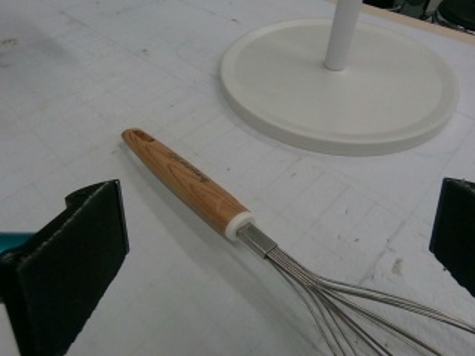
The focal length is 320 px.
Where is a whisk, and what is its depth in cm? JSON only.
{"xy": [327, 295], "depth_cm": 16.4}
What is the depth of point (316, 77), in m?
0.280
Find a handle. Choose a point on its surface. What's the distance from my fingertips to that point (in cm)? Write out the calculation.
Where the fingertips would meet: at (268, 196), depth ≈ 11.2 cm
Handle: at (211, 202), depth ≈ 17.5 cm
Ahead = object depth − fingertip depth = 17.5 − 11.2 = 6.3 cm
Right of the fingertips ≈ -2.6 cm
Down from the fingertips ≈ 0.7 cm
Straight-line distance = √(ahead² + right² + down²) = √(6.3² + (-2.6)² + 0.7²) = 6.9 cm
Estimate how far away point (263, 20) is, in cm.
38.9
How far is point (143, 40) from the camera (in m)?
0.354
